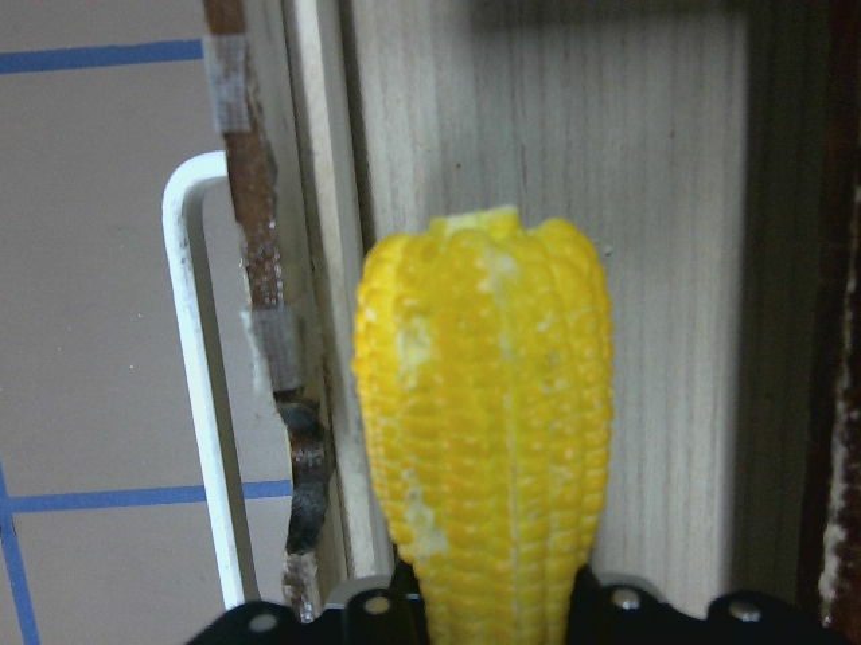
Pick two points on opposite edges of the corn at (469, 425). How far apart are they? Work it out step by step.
True span ≈ 4.7 cm
Edge pixels: (363, 425), (611, 425)
Span in the image = 611 - 363 = 248 px
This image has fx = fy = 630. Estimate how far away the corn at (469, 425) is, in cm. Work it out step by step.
Distance = focal length × true span / span in the image = 630 × 4.7 / 248 = 11.9 cm
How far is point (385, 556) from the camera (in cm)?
19.4
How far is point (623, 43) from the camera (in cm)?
18.8
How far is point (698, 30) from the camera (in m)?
0.187
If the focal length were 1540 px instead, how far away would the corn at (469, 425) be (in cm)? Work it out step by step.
Distance = focal length × true span / span in the image = 1540 × 4.7 / 248 = 29.2 cm
